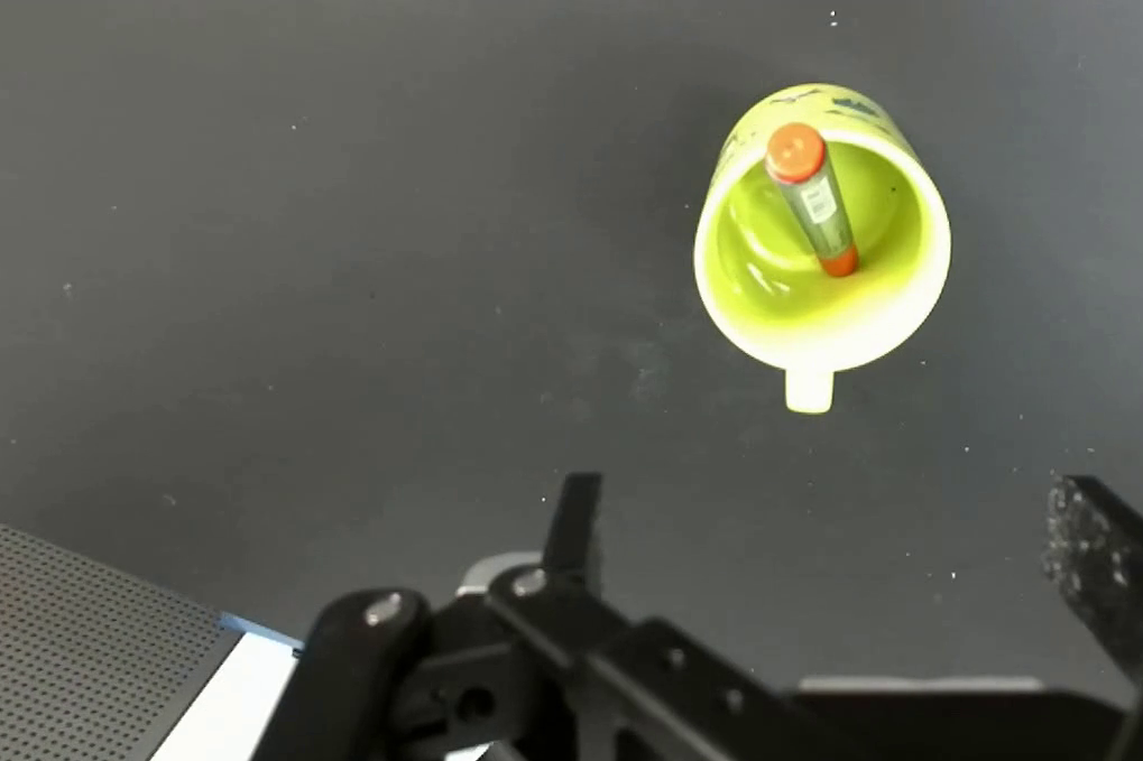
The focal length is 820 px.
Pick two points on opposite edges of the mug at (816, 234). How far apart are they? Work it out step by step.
True size ~ 8.8 cm
Edge pixels: (716, 323), (912, 151)
Size in pixels = sqrt((912 - 716)**2 + (323 - 151)**2) = 261 px
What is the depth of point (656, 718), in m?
0.08
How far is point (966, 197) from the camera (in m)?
0.37
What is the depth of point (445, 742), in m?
0.12
